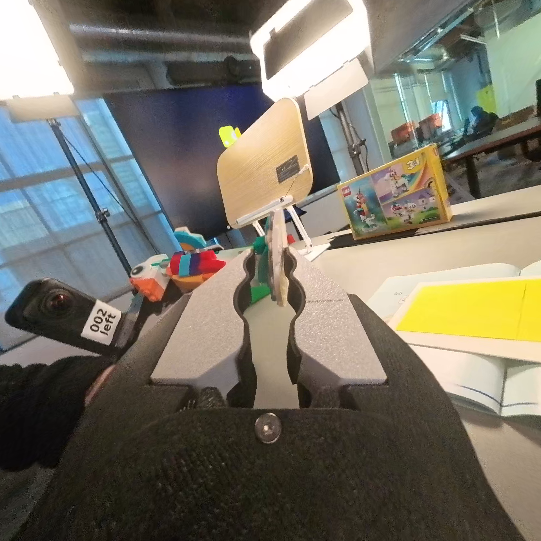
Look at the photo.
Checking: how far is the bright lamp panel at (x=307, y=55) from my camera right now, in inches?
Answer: ~17.9 inches.
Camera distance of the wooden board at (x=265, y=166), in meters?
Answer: ~0.590 meters.
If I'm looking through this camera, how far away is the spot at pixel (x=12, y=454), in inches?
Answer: ~9.0 inches.
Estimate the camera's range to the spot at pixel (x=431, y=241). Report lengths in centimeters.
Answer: ~37.1 centimeters.
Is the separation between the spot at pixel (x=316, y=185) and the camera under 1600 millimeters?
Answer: No.
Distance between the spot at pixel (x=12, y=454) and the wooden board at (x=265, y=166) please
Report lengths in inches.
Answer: ~24.8 inches.
